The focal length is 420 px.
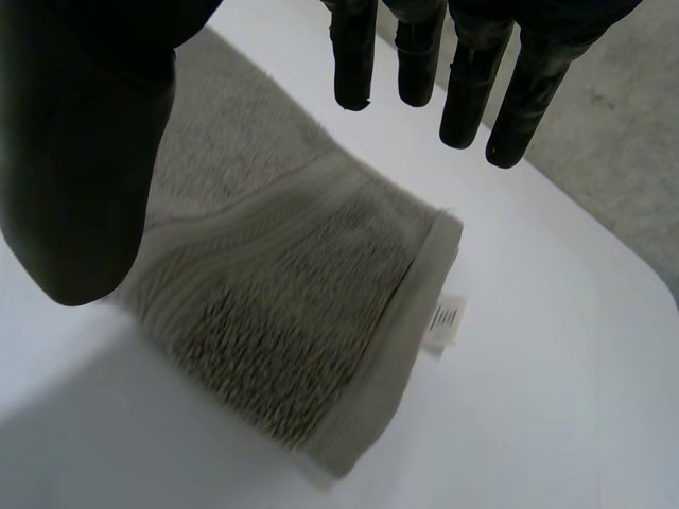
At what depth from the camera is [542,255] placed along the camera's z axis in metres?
0.38

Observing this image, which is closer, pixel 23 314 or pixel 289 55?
pixel 23 314

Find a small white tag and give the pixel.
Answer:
[447,319]

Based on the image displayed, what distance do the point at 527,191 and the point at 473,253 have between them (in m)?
0.21

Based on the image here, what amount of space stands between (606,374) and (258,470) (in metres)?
0.27

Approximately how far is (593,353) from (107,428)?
1.058ft

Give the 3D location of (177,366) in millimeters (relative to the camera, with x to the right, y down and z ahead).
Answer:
(-58, 42, 153)

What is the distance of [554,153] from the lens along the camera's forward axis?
21.76 inches

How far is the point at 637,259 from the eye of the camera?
21.35 inches

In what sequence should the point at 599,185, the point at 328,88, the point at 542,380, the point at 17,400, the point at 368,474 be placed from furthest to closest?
the point at 599,185 > the point at 328,88 > the point at 542,380 > the point at 368,474 > the point at 17,400

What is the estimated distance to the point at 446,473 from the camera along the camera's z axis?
0.18m

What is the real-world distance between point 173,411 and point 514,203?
1.257 feet

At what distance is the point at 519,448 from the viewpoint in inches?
8.33

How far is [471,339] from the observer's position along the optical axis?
246 mm

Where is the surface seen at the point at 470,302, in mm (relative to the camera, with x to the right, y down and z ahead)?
(87, 33, 270)

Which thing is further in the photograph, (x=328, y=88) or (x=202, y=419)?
(x=328, y=88)

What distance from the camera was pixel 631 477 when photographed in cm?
24.2

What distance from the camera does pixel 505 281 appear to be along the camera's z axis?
0.31m
